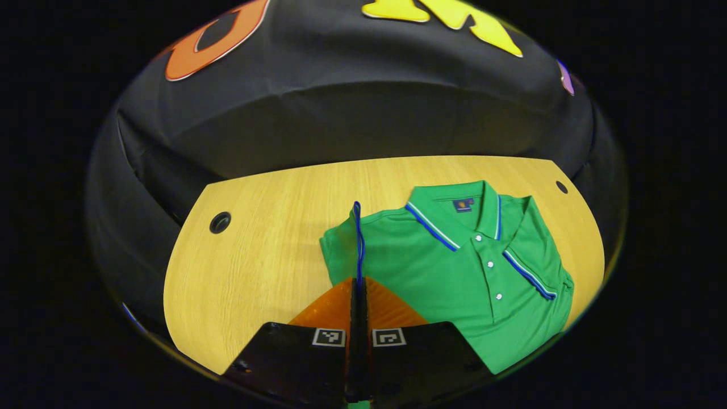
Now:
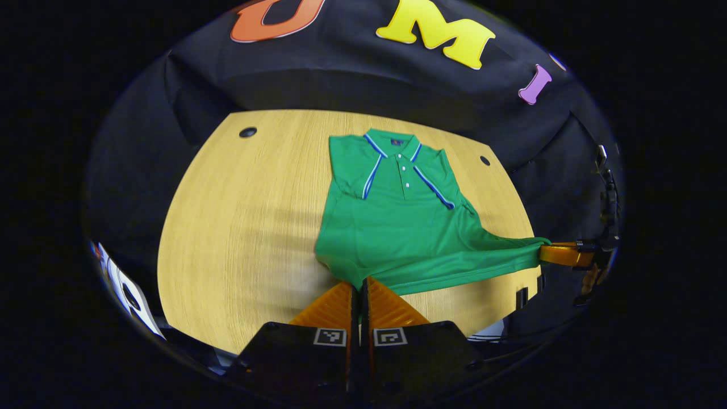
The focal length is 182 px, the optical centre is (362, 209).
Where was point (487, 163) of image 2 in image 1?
[565, 190]
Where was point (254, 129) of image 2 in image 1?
[228, 216]
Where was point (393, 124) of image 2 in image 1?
[444, 165]
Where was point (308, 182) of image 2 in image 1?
hidden
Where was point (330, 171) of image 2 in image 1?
hidden
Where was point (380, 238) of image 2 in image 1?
out of view
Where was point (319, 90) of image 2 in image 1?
[307, 129]
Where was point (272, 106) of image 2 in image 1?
[250, 169]
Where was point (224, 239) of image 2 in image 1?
out of view
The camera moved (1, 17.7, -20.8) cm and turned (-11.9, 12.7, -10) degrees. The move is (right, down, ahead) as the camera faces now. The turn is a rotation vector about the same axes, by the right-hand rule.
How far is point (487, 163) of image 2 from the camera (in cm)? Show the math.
Match in image 1: (565, 190)
Lens distortion: too large to triangulate
Estimated depth ≈ 55.3 cm
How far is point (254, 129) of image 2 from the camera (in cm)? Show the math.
Match in image 1: (228, 216)
Lens distortion: too large to triangulate
Estimated depth ≈ 42.2 cm
